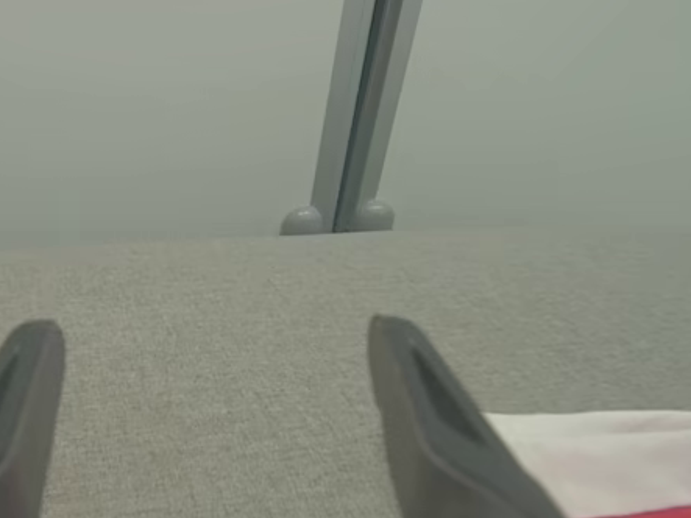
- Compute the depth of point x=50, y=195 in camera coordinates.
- Its depth is about 623 millimetres.
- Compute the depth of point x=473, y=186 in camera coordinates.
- Its depth is about 805 millimetres.
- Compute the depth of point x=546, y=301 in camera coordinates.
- Its depth is about 376 millimetres.
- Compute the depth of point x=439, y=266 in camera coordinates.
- Its depth is about 399 millimetres.
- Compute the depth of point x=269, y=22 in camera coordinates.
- Its depth is about 628 millimetres.
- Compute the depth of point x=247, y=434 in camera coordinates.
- Its depth is about 254 millimetres.
